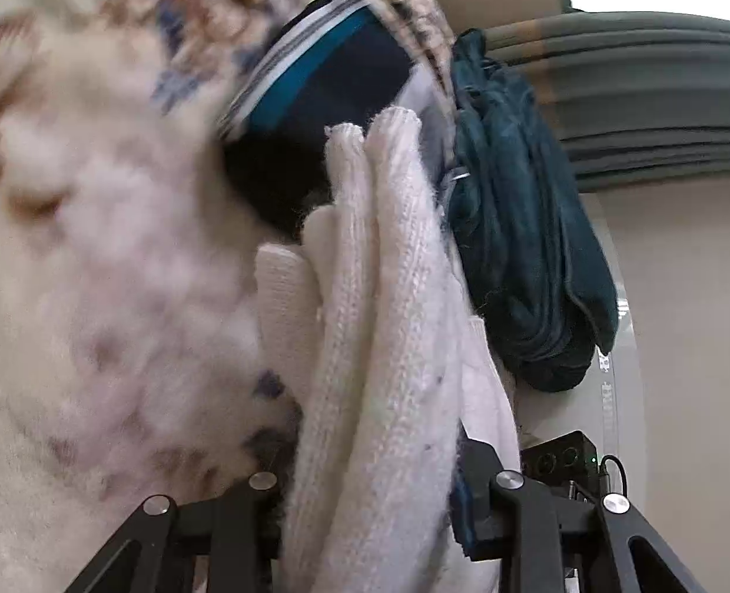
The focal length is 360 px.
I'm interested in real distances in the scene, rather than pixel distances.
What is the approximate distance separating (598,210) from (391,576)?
175.5 cm

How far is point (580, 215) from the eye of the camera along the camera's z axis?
797 millimetres

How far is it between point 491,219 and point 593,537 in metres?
0.65

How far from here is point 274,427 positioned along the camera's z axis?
215 millimetres

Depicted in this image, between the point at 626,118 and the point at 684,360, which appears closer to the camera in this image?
the point at 684,360

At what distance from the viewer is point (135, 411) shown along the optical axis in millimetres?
136

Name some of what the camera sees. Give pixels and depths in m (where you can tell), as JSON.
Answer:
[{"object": "teal cloth", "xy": [521, 245], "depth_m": 0.643}, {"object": "floral plush blanket", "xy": [55, 271]}, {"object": "white knit garment", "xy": [381, 365], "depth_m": 0.075}]

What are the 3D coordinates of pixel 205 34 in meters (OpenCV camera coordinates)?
(-0.115, -0.186, 0.186)

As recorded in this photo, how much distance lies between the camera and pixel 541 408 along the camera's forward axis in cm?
109.3

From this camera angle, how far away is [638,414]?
36.46 inches

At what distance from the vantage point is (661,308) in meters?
1.05

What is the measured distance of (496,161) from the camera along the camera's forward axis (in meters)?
0.70

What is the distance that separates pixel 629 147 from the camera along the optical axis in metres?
1.20

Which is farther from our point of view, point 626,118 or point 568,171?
point 626,118

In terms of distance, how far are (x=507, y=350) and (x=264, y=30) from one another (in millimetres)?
688

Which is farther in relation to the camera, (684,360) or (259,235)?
(684,360)

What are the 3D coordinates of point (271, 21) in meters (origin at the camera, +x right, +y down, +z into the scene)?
(-0.084, -0.240, 0.238)

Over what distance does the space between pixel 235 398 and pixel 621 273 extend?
151.2 cm
